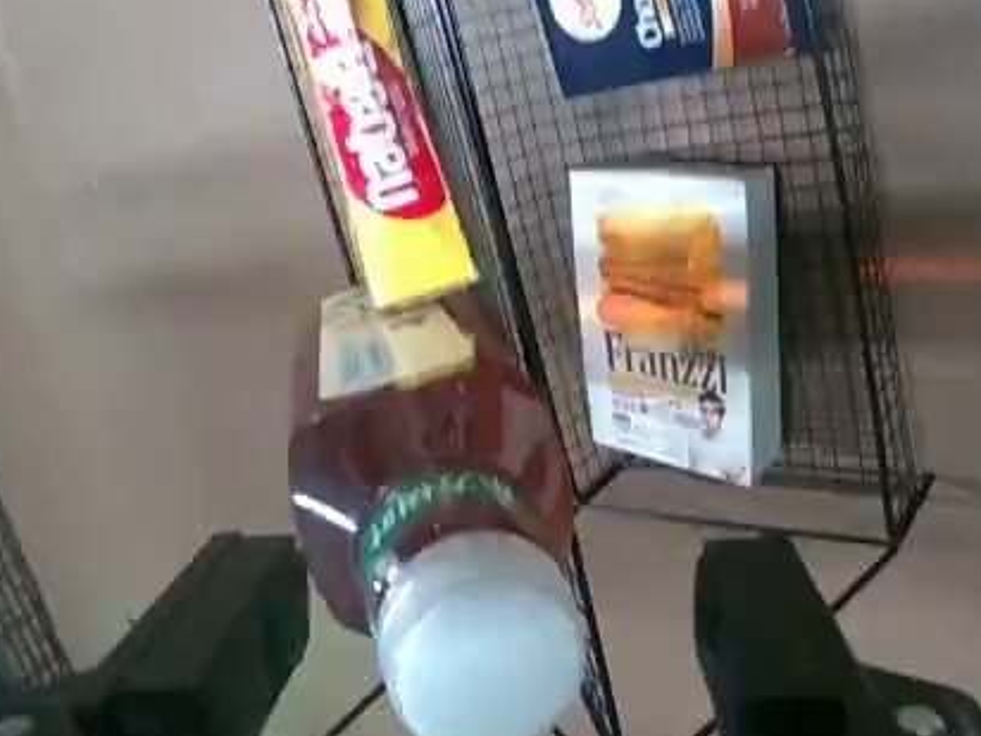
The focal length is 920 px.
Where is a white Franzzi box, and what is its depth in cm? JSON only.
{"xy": [675, 239], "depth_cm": 44.4}
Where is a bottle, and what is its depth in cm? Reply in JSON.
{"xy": [429, 472], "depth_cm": 22.1}
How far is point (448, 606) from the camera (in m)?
0.173
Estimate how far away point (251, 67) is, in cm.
65.8
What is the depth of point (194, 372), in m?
0.841
